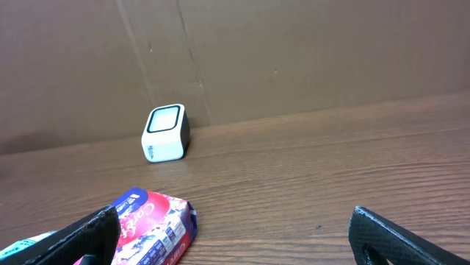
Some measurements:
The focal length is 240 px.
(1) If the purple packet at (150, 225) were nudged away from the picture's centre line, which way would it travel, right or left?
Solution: left
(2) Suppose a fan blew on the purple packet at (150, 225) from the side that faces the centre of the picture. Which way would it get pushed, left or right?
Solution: left
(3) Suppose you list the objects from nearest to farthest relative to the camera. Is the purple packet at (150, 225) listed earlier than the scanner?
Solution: yes
